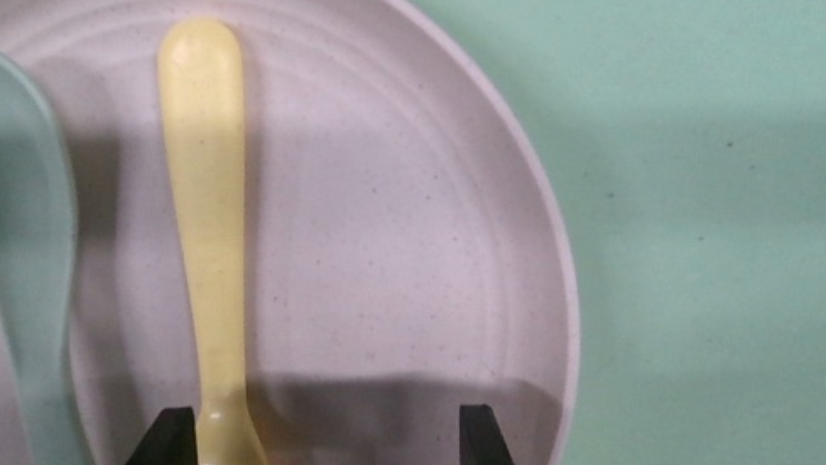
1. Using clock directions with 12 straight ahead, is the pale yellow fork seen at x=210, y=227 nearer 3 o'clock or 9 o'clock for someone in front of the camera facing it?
3 o'clock
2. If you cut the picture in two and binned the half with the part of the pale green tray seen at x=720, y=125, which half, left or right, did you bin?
right
